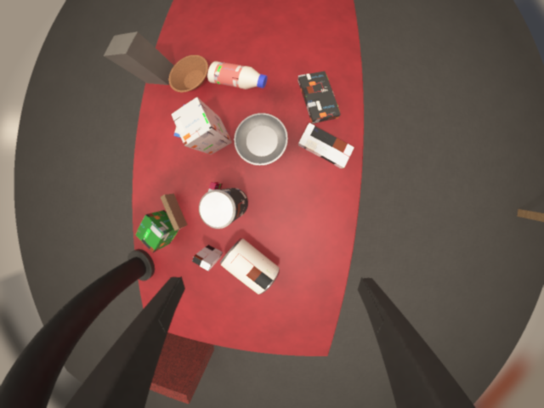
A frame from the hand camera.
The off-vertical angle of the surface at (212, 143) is 0 deg.
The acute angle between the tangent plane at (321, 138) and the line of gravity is 90 deg.
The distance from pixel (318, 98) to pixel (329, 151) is 118 mm.
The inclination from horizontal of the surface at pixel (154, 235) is 0 deg.
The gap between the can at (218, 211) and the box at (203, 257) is 85 mm.
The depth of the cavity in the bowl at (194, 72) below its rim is 36 mm.
